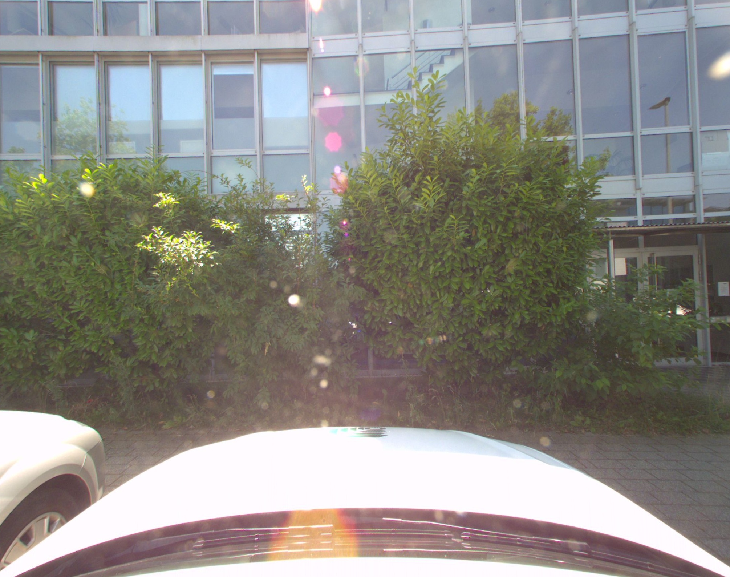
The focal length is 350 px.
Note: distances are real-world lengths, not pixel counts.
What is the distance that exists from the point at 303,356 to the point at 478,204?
242 cm

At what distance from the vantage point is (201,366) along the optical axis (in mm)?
3943

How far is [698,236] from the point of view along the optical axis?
790 centimetres

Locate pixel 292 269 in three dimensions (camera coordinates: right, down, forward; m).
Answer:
(-0.80, -0.21, 3.86)

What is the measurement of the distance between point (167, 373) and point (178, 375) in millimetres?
377

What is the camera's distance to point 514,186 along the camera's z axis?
4.05 metres

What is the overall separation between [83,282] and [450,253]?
3.97 meters

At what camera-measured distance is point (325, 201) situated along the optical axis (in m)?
3.86

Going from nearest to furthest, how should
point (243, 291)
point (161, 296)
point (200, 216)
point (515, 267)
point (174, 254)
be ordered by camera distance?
point (174, 254) → point (161, 296) → point (515, 267) → point (243, 291) → point (200, 216)

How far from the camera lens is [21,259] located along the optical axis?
3750 millimetres

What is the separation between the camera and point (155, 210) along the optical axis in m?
4.08

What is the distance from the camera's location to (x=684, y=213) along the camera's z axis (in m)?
9.53

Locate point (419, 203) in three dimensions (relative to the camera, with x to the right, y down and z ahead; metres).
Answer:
(0.56, -0.86, 3.67)

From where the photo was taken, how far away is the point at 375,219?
13.2ft

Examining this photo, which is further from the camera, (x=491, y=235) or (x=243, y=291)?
(x=243, y=291)

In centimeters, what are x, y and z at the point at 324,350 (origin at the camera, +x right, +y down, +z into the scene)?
(-46, 68, 391)

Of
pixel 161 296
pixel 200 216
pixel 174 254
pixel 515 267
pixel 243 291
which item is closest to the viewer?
pixel 174 254

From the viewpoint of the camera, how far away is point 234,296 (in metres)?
4.01

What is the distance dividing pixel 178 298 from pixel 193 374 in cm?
114

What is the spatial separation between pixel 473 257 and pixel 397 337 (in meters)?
1.25

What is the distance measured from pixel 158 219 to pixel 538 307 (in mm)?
4418

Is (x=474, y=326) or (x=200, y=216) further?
(x=200, y=216)

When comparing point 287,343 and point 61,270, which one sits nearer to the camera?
point 287,343
